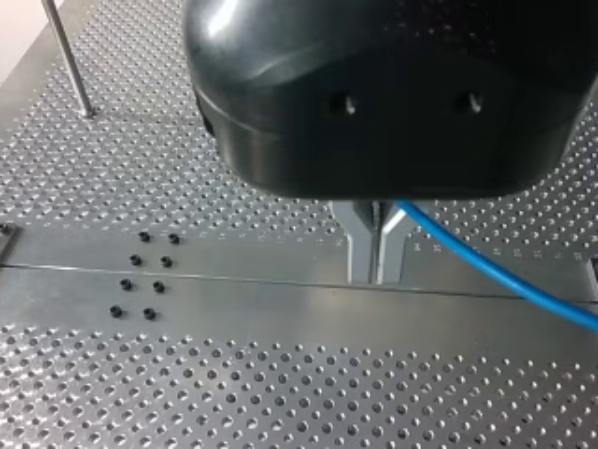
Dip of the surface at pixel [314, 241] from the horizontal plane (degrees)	0
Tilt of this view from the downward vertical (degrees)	42
